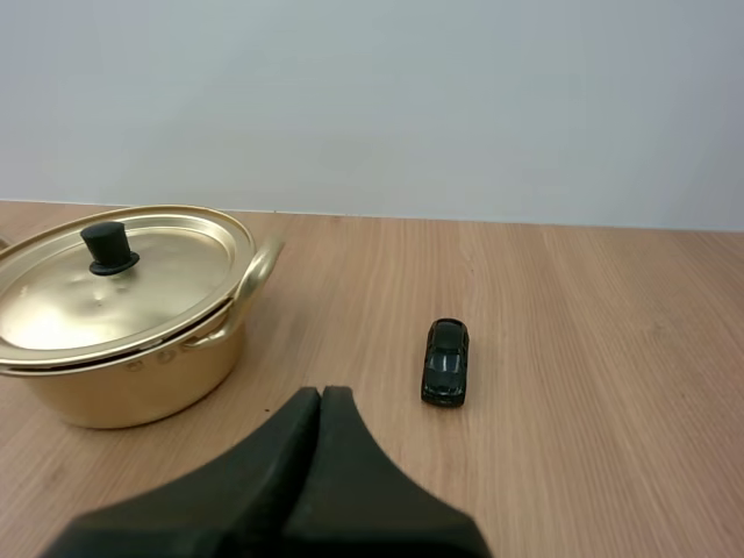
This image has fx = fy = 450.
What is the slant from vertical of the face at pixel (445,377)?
Roughly 79 deg
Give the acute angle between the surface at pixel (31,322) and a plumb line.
Roughly 80 deg
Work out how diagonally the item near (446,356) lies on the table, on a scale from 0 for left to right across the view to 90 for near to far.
Roughly 78 deg
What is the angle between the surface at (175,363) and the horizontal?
Roughly 77 deg
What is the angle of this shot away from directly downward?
Roughly 56 deg
